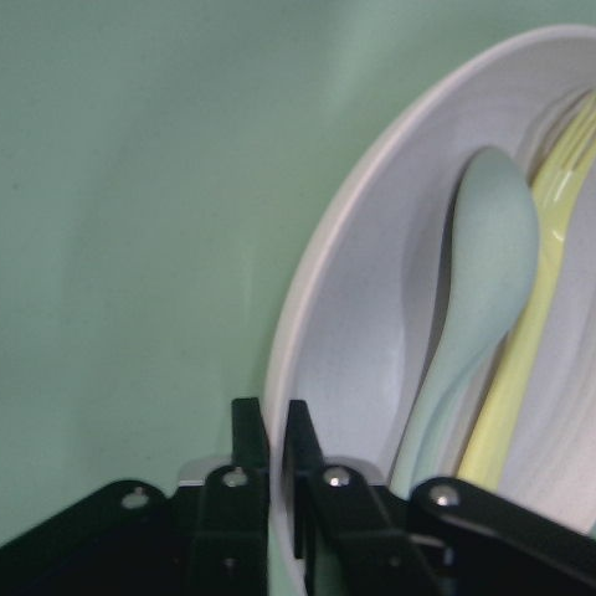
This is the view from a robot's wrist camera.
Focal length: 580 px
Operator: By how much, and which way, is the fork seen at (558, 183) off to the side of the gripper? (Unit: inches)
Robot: Right by 3.8 inches
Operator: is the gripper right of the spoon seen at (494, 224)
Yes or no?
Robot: No
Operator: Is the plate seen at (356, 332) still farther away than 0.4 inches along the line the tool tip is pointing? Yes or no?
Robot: Yes
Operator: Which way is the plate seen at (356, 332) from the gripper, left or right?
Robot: Right
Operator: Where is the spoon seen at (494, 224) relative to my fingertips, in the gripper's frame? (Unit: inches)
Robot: Right by 2.7 inches; up by 2.2 inches; forward by 1.2 inches
